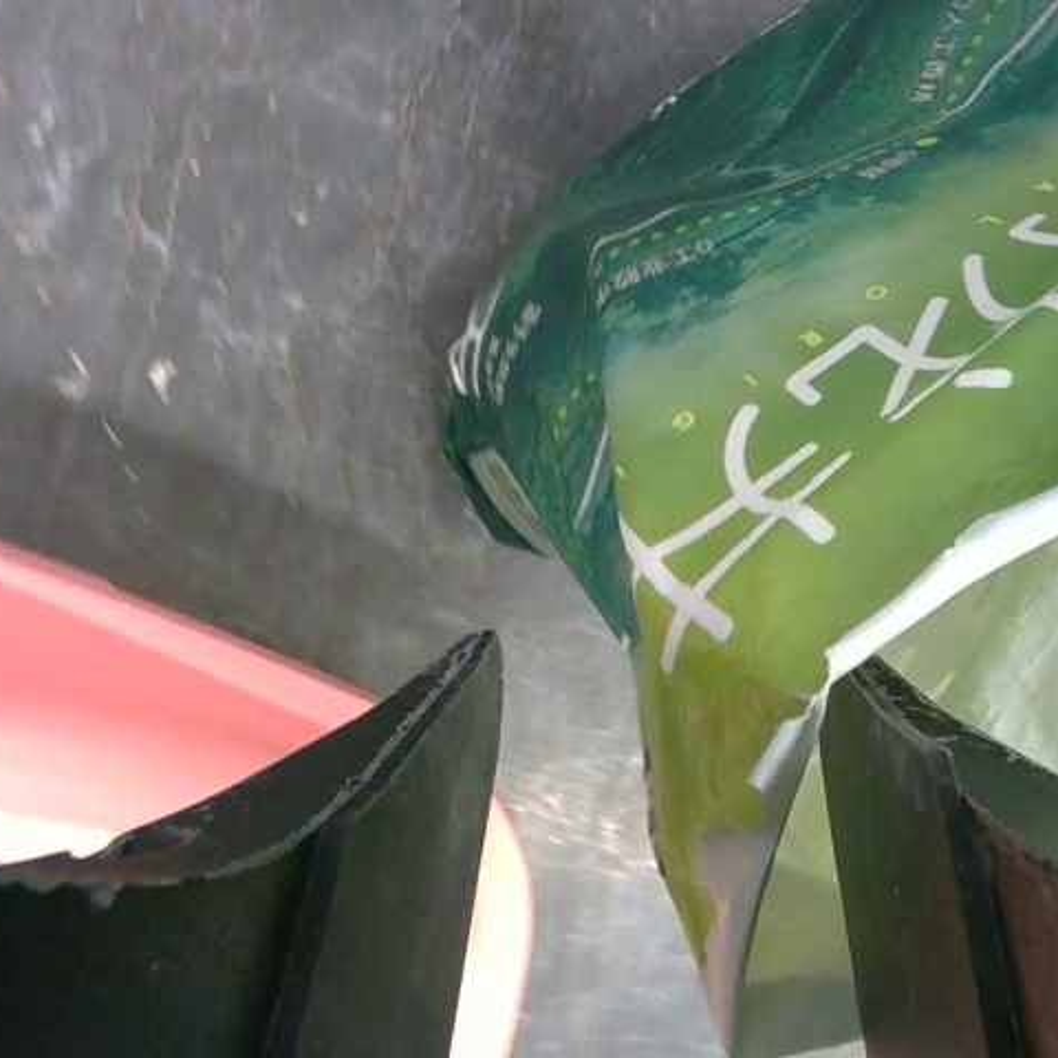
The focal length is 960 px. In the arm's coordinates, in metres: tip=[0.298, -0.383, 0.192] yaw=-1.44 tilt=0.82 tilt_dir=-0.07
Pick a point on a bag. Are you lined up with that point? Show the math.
Bag: at (955, 329)
Going straight down, the gripper lands at: (658, 650)
Error right in the image ≈ 0.047 m
Error up in the image ≈ 0.050 m
Image right, in the arm's axes = (cos(yaw), sin(yaw)) = (cos(-1.44), sin(-1.44)) = (0.130, -0.991)
Image up, in the arm's axes = (-sin(yaw), cos(yaw)) = (0.991, 0.130)
Move = error right · image right + error up · image up = 0.047 · (0.130, -0.991) + 0.050 · (0.991, 0.130) = (0.056, -0.040) m
Target = tip + move = (0.298, -0.383) + (0.056, -0.040) = (0.354, -0.423) m
Length of the move = √(0.056² + (-0.040)²) = 0.069 m
Lined up (within 0.02 m)? 0.069 ≥ 0.02, so no
